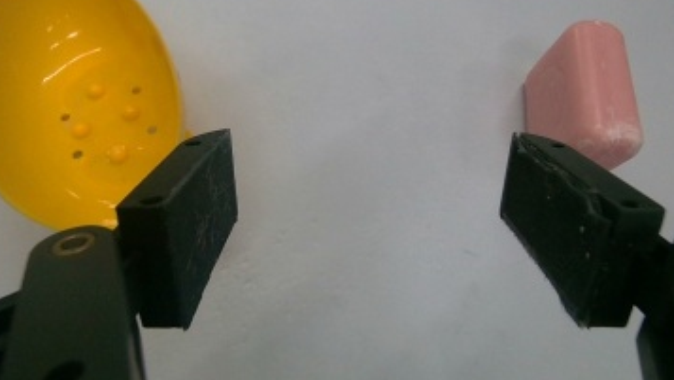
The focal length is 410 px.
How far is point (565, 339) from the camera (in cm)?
18.7
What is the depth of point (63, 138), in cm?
17.1
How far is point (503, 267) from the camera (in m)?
0.198
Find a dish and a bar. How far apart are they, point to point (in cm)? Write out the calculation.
Dish: pixel (65, 91), depth ≈ 18.0 cm
Bar: pixel (582, 91), depth ≈ 18.9 cm
Gap in the image plane ≈ 23.4 cm
Depth gap = 18.9 - 18.0 = 0.9 cm
Distance = √(gap in the image plane² + depth gap²) = √(23.4² + 0.9²) = 23.4 cm
